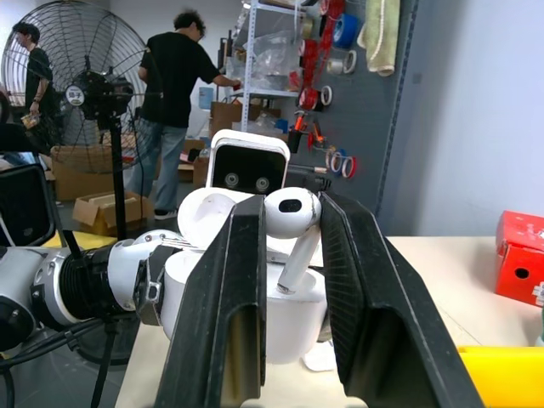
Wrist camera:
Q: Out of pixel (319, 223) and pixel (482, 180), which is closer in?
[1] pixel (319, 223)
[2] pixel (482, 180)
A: [1] pixel (319, 223)
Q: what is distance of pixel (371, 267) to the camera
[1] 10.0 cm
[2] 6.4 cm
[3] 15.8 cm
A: [2] 6.4 cm
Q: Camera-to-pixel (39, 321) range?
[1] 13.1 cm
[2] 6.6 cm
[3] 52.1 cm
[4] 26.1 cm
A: [4] 26.1 cm
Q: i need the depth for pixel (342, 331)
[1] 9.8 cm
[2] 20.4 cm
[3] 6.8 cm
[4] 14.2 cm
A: [3] 6.8 cm
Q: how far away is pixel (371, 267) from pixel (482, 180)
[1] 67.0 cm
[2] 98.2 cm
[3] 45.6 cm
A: [2] 98.2 cm
